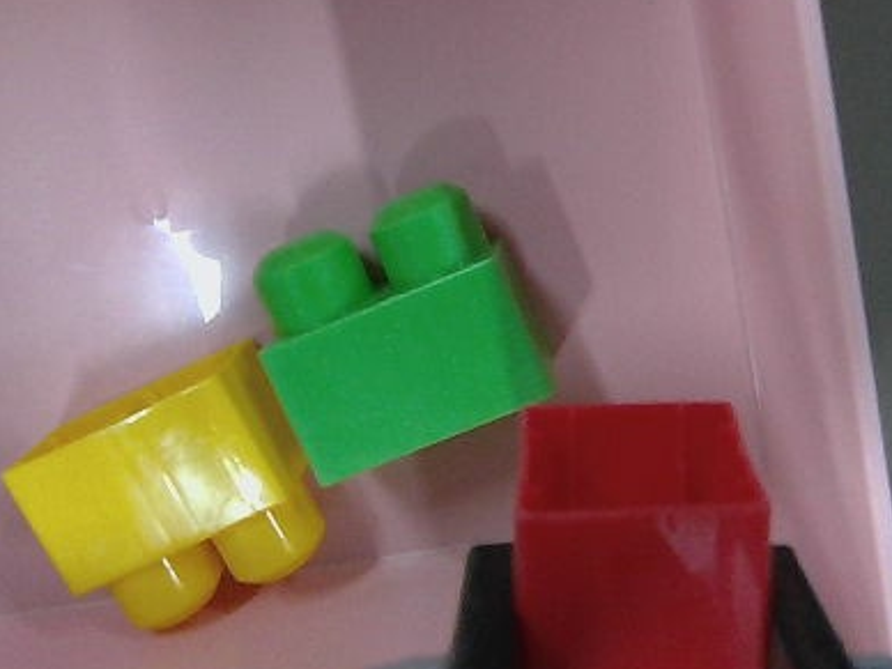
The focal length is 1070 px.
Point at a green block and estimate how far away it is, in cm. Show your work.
Position in the image: (387, 368)
Edges: (271, 379), (512, 283)
Span in pixels = sqrt((512 - 271)^2 + (379 - 283)^2) = 259 px
True span: about 6.4 cm
Distance = focal length * true span / span in pixels = 1070 * 6.4 / 259 = 26.4 cm
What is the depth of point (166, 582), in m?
0.279
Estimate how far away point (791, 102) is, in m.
0.197
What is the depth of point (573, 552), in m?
0.138
